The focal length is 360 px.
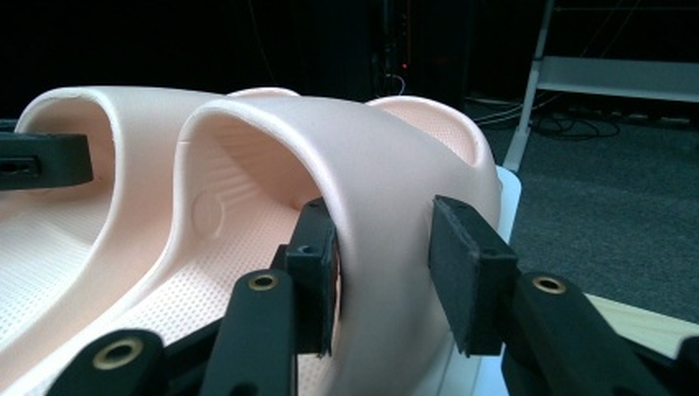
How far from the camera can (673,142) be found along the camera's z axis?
5.328 ft

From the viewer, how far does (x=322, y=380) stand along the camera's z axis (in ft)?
0.277

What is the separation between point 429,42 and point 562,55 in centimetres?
64.6

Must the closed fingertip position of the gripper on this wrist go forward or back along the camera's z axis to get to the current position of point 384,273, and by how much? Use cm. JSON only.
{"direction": "back", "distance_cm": 2.0}

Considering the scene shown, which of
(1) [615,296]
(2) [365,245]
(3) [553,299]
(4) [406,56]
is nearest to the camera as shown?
(3) [553,299]

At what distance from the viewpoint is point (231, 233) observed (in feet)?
0.500

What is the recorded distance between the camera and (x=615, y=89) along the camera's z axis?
58.98 inches

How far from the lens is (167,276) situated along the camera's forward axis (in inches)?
4.50

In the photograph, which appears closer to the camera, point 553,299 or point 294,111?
point 553,299

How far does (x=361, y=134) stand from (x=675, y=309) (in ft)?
4.542

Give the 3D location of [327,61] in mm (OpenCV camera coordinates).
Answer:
(-94, -587, 1547)

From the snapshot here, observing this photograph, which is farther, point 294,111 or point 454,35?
point 454,35

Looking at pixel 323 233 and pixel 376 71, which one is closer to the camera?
pixel 323 233

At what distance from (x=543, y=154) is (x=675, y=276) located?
0.714 m

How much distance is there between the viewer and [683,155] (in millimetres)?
1543

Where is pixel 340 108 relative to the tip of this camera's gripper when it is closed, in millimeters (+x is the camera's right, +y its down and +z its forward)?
(-12, -39, 18)

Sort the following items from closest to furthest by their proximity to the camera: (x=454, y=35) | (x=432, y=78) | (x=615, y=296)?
(x=615, y=296) → (x=454, y=35) → (x=432, y=78)

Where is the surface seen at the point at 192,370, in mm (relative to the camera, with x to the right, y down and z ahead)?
(-28, 31, 64)

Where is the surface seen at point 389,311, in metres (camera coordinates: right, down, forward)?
(0.011, 0.030, 0.094)

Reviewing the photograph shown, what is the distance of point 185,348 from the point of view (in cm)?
6.2

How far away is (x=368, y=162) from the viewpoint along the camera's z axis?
100 mm

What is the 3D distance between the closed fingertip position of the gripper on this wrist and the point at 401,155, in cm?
2.3

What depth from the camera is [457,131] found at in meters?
0.190

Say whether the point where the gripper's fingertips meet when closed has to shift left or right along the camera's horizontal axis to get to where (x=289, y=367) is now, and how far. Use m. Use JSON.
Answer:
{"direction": "left", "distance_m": 0.017}

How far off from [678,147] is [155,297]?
84.57 inches

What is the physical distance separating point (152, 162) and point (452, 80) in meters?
1.511

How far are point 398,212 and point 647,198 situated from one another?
1710 mm
